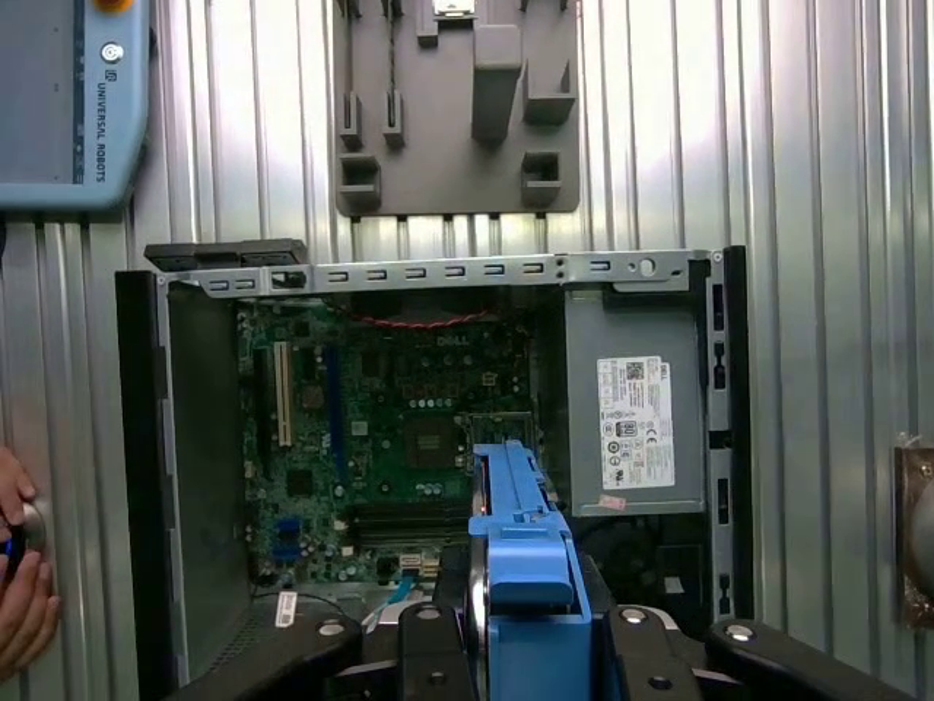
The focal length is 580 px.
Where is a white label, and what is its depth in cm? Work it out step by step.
Location: (634, 386)
Edges: (633, 358), (639, 487)
Size in the image = sqrt((639 - 633)**2 + (487 - 358)**2) = 129 px
True size ~ 7.6 cm
Depth = focal length * true size / size in the image = 580 * 7.6 / 129 = 34.2 cm
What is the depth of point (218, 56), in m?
0.491
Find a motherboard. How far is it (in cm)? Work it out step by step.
Location: (368, 412)
Edges: (244, 445), (535, 434)
Size in the image = sqrt((535 - 244)**2 + (445 - 434)**2) = 291 px
True size ~ 24.4 cm
Depth = focal length * true size / size in the image = 580 * 24.4 / 291 = 48.6 cm
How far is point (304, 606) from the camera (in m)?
0.480
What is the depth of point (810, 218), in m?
0.492
